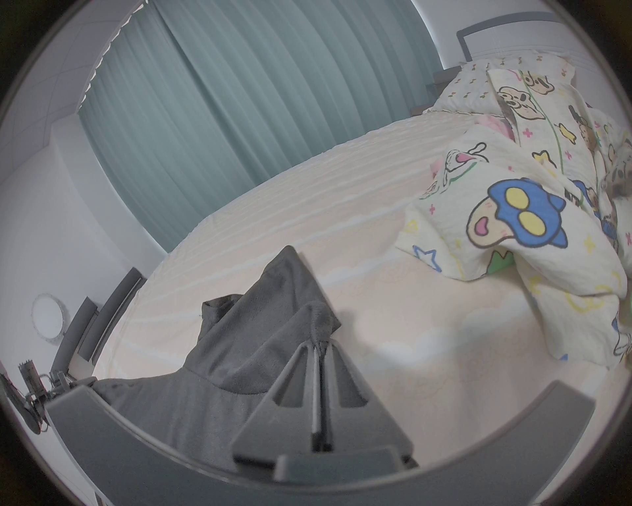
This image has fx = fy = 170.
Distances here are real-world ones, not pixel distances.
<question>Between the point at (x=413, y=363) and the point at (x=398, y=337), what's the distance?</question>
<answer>18 millimeters</answer>
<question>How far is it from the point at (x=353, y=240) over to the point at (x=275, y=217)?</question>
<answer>218 millimeters</answer>
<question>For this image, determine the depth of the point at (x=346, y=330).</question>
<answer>110 millimeters</answer>
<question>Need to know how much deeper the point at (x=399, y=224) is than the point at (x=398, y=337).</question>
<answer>71 millimeters</answer>
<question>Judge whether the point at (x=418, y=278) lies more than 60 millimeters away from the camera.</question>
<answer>Yes</answer>
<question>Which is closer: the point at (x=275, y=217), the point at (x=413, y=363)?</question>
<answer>The point at (x=413, y=363)</answer>
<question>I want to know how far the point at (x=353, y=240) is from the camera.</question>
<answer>176 millimeters</answer>
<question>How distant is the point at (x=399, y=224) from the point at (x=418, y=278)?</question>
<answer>70 millimeters</answer>
